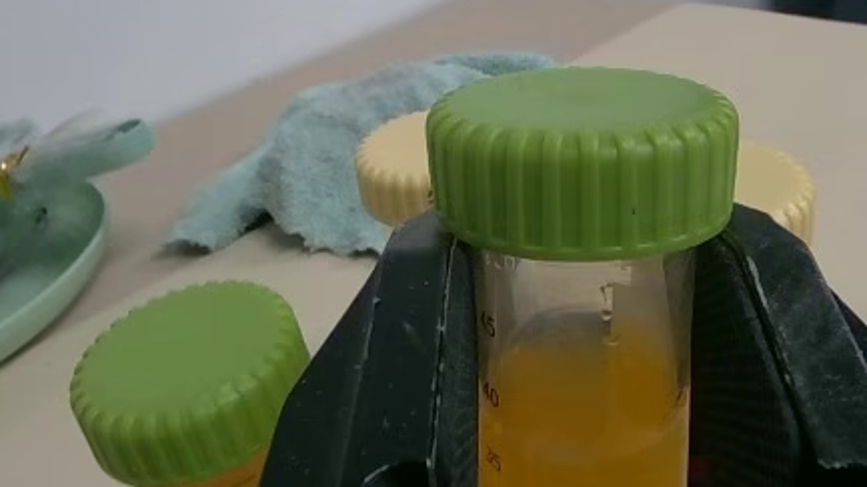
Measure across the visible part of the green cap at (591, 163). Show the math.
Physical size: about 3.0 cm
Opposite edges: (431, 163), (735, 163)
Size in the image = 735 - 431 = 304 px
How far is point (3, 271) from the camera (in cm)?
35.0
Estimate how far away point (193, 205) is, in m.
0.39
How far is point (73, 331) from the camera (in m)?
0.33
